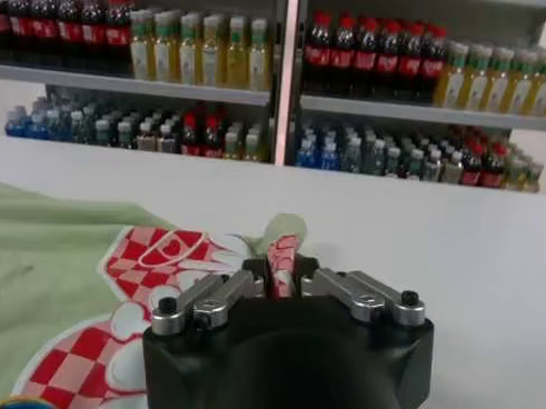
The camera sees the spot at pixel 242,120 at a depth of 1.371 m.
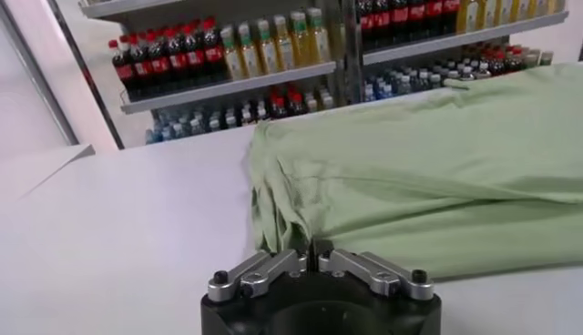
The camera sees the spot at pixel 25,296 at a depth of 0.245 m.
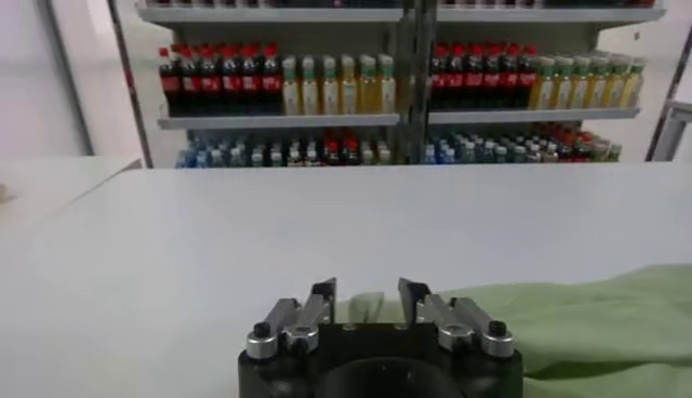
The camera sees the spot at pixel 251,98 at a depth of 1.277 m.
